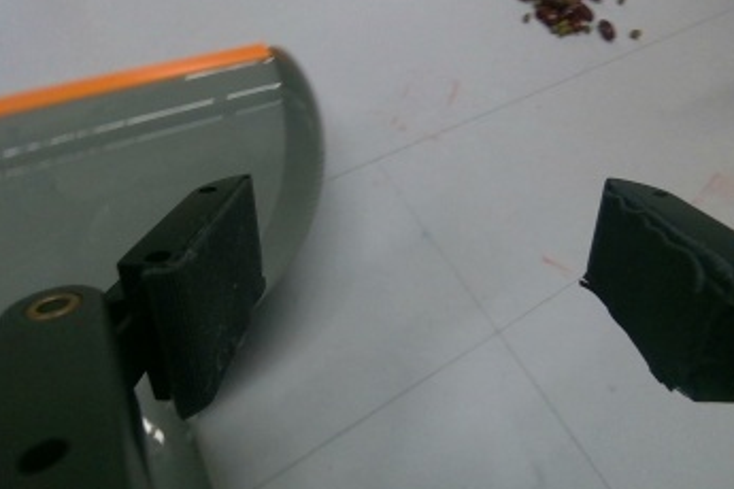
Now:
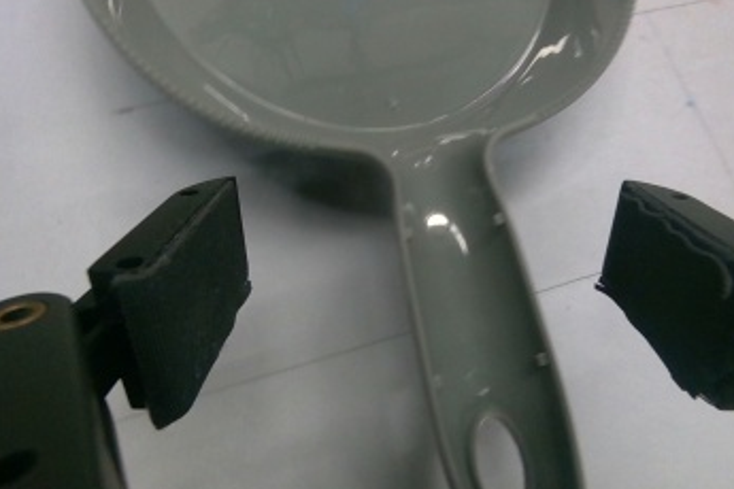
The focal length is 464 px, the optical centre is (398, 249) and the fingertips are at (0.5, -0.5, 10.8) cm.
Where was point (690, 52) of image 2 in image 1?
[418, 187]
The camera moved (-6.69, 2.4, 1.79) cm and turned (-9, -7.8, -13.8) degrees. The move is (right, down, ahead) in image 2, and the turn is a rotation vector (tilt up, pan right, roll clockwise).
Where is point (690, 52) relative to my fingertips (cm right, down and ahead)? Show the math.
Match in image 1: (418, 187)
Lens distortion: small
Without the rotation = (418, 187) rotated by (9, 7.8, 13.8) degrees = (507, 124)
Disparity in x = 507 - 690 = -183 px
Pixels from centre = 507 - 398 = 109 px
Depth = (focal length · move right - pixels from centre · move ahead) / disparity = (464 · (-6.69) - 109 · 1.79) / (-183) = (-3104.16 - 195.11) / (-183) = -3299.27 / (-183) = 18.0 cm
Right of the camera ≈ 11.5 cm
Down from the camera ≈ -7.8 cm
Offset = (right, down, depth) - fingertips = (11.5, -7.8, 18.0) - (0.5, -0.5, 10.8) = (11.0, -7.3, 7.2) cm
Would closing now pinch that exact spot? no
